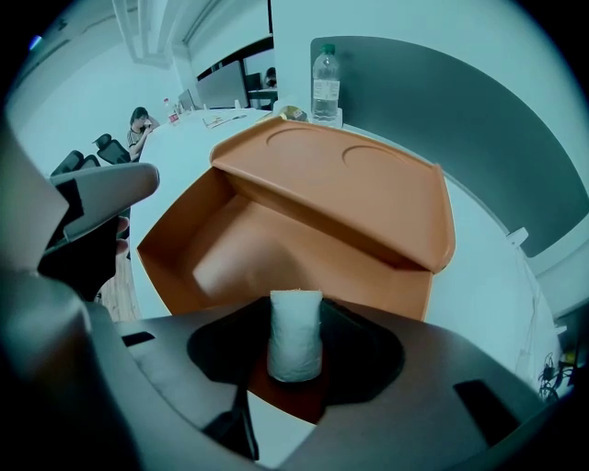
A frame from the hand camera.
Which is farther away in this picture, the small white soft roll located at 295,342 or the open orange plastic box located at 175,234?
open orange plastic box
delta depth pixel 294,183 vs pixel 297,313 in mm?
29
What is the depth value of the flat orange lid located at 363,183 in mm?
119
